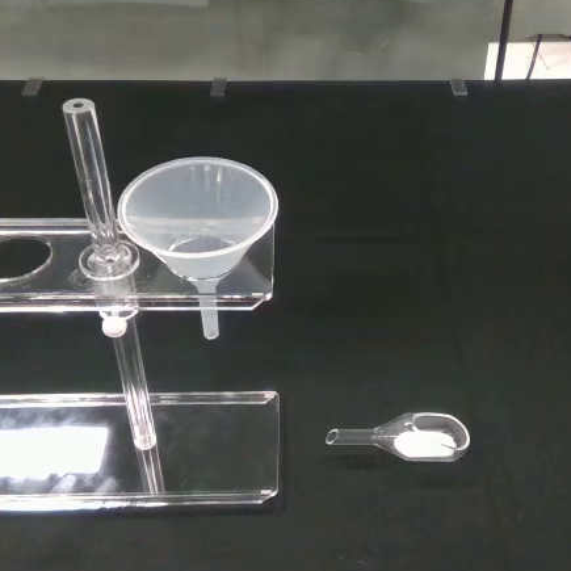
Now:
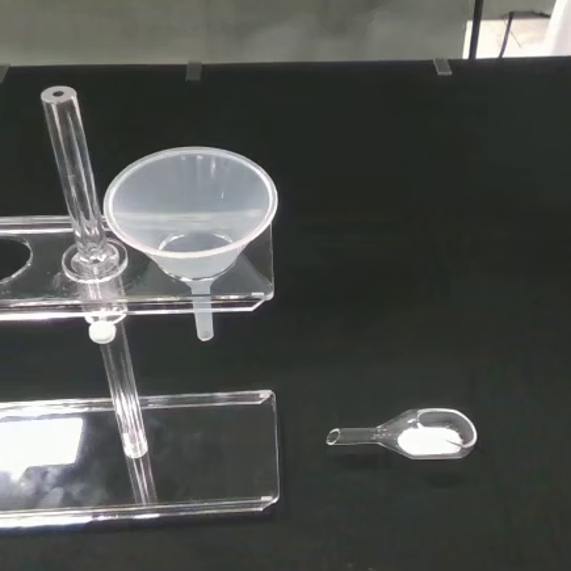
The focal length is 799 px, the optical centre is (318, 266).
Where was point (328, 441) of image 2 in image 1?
[327, 441]
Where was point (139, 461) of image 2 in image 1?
[148, 453]
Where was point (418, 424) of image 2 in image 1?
[413, 427]
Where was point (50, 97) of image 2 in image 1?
[71, 108]
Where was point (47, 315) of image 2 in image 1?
[64, 308]
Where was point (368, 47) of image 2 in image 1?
[390, 67]
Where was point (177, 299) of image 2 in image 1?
[184, 297]
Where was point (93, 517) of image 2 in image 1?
[103, 504]
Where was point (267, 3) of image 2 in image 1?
[293, 22]
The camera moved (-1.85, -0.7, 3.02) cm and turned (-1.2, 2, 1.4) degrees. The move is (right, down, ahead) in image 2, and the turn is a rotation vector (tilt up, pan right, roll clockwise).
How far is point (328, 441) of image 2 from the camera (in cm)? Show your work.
Same point in image 1: (327, 441)
Lens distortion: small
With the camera's turn undone = (327, 441) rotated by (1.2, -2, -1.4) degrees = (303, 424)
Shift in x = 303 − 328 = -25 px
Pixels from centre = 303 − 318 = -15 px
Depth = (focal length × move right − pixels from centre × move ahead) ÷ shift = (799 × (-1.85) − (-15) × 3.02) ÷ (-25) = (-1478.15 − (-45.3)) ÷ (-25) = -1432.85 ÷ (-25) = 57.3 cm
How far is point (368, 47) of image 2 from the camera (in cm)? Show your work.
Same point in image 1: (390, 67)
Lens distortion: small
With the camera's turn undone = (390, 67) rotated by (1.2, -2, -1.4) degrees = (357, 48)
Shift in x = 357 − 368 = -11 px
Pixels from centre = 357 − 318 = 39 px
Depth = (focal length × move right − pixels from centre × move ahead) ÷ shift = (799 × (-1.85) − 39 × 3.02) ÷ (-11) = (-1478.15 − 117.78) ÷ (-11) = -1595.93 ÷ (-11) = 145.1 cm
